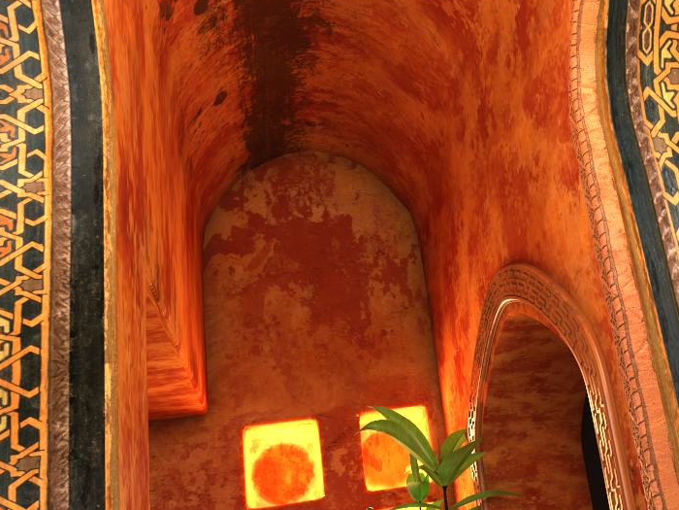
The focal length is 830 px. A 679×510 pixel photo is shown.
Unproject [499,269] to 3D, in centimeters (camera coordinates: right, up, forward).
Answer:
(106, -10, 540)

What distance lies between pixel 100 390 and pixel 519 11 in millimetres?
3044

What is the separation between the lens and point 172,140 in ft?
18.9

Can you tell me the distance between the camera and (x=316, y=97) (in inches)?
296

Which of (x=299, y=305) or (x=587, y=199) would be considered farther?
(x=299, y=305)

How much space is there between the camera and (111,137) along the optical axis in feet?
11.4

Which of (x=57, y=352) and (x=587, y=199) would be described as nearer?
(x=57, y=352)

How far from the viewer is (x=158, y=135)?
505cm

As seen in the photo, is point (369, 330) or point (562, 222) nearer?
point (562, 222)

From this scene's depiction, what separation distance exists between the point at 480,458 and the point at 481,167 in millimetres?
2220

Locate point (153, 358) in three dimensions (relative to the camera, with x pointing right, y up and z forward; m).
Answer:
(-1.15, -0.67, 5.54)

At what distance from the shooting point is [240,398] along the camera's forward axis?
24.6 ft

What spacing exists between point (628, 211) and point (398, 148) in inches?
167

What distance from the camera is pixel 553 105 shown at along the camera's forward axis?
13.8 feet

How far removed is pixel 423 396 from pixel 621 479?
4097 millimetres

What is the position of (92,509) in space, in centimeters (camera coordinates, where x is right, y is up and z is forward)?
(-80, -86, 295)

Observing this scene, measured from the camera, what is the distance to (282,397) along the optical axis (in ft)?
24.7

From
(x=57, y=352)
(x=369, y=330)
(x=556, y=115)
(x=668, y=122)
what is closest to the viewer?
(x=57, y=352)

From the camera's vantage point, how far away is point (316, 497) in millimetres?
7958

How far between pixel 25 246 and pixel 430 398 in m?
4.93

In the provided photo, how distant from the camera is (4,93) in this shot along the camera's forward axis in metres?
3.47

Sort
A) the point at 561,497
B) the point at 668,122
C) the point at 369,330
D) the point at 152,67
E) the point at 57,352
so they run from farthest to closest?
the point at 369,330 > the point at 561,497 > the point at 152,67 > the point at 668,122 > the point at 57,352

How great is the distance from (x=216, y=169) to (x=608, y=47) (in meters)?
4.54
